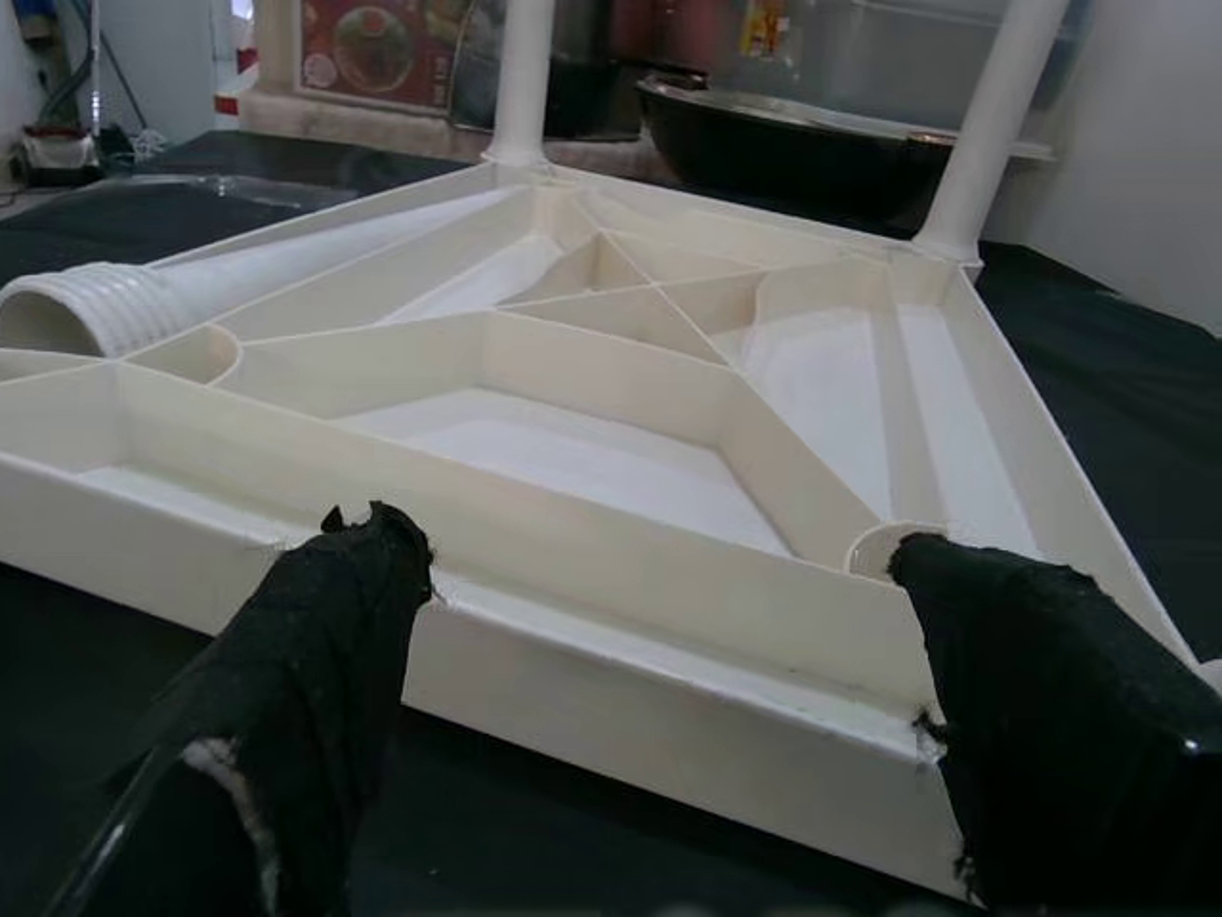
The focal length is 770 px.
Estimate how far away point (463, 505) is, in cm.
16.8
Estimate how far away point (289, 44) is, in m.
0.880
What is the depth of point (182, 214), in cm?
44.1
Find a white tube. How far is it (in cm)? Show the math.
Location: (520, 125)
Edge pixels: (499, 81), (547, 84)
Size in pixels = √((547 − 499)² + (84 − 81)²) = 48 px
Actual size ≈ 3.4 cm
Depth = focal length × actual size / size in pixels = 770 × 3.4 / 48 = 54.5 cm
